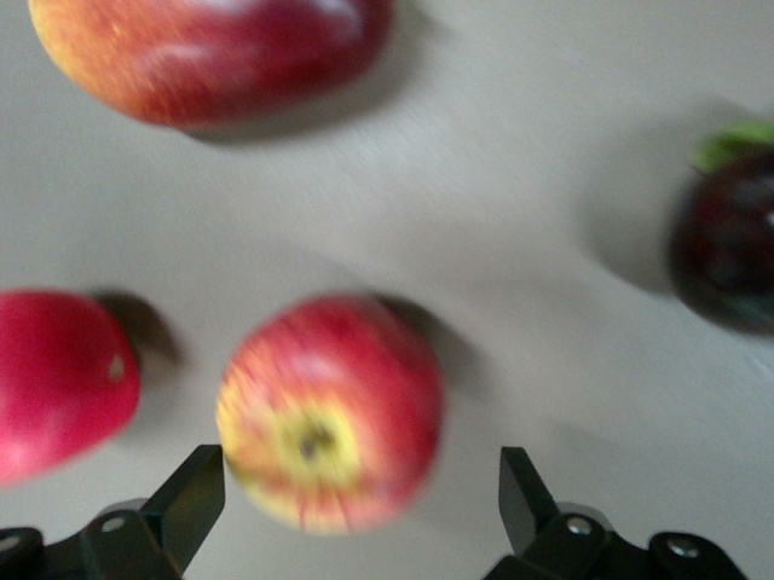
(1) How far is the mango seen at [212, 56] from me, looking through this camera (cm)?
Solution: Its depth is about 12.9 centimetres.
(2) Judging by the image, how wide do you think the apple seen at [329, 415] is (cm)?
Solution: Approximately 6.8 centimetres.
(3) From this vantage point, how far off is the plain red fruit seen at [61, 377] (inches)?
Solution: It's roughly 6.4 inches from the lens.
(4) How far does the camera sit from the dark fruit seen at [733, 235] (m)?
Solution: 0.120 metres.
